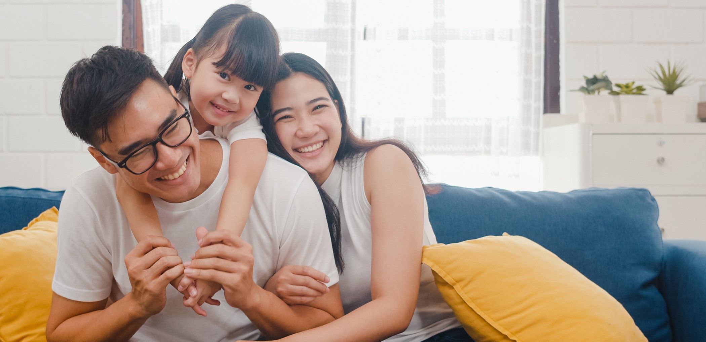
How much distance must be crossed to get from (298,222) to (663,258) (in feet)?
3.86

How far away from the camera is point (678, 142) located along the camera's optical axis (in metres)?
2.42

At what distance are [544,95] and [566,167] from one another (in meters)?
0.61

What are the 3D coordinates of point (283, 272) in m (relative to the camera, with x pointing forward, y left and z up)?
(1.23, 0.16, -0.24)

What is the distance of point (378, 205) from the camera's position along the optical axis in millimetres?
1338

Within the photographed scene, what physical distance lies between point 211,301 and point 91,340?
0.91 ft

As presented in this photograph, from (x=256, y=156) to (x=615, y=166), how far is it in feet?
6.06

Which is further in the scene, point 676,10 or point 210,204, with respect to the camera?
point 676,10

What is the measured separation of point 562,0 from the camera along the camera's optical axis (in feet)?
9.54

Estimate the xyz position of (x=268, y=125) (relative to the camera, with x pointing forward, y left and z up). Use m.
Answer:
(1.45, 0.23, 0.12)

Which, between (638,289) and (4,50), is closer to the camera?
(638,289)

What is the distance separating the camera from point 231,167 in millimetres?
1218

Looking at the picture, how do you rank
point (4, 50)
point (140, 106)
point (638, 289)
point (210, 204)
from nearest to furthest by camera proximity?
point (140, 106)
point (210, 204)
point (638, 289)
point (4, 50)

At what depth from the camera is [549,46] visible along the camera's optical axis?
2.98m

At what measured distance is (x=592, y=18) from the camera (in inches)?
114

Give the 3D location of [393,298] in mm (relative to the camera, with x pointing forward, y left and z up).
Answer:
(1220, -94, -294)

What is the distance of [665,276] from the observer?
5.36ft

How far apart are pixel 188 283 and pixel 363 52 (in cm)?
202

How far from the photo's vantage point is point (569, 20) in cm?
290

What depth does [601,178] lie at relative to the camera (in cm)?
243

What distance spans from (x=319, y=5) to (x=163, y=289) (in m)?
2.14

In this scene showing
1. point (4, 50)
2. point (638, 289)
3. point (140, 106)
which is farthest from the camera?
point (4, 50)

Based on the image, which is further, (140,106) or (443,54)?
(443,54)
